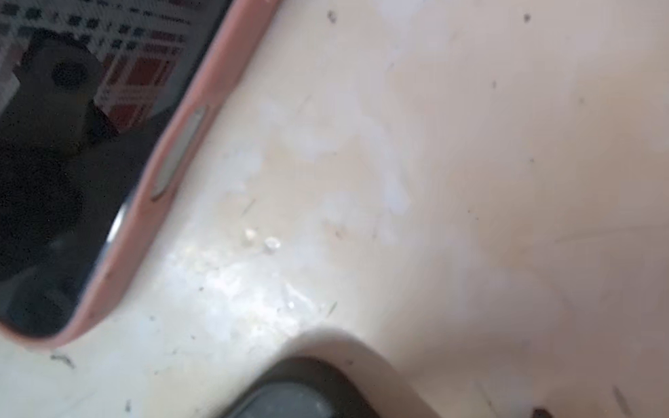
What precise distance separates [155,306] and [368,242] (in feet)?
0.17

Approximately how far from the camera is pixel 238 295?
10.6 cm

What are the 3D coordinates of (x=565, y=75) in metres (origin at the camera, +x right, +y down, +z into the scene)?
(0.043, -0.023, 0.077)

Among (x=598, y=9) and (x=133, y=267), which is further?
(x=133, y=267)

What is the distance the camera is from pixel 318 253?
99 mm

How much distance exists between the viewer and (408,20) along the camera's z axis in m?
0.08

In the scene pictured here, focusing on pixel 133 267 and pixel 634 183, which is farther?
pixel 133 267

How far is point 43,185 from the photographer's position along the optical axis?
0.338ft

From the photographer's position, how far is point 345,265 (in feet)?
0.32

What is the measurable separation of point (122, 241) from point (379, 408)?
61 millimetres

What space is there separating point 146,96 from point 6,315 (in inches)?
2.15

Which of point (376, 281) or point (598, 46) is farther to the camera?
point (376, 281)

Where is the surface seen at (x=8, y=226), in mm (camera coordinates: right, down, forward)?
(-63, 3, 108)

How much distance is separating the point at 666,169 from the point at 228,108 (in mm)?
86

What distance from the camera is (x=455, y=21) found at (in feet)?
0.27

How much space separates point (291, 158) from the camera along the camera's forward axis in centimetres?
9.6

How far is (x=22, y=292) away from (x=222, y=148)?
4.9 centimetres

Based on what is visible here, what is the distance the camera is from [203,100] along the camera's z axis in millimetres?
91

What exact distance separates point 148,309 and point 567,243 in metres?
0.09

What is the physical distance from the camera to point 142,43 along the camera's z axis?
90 millimetres

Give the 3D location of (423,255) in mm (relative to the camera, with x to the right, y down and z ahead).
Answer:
(19, 9, 92)
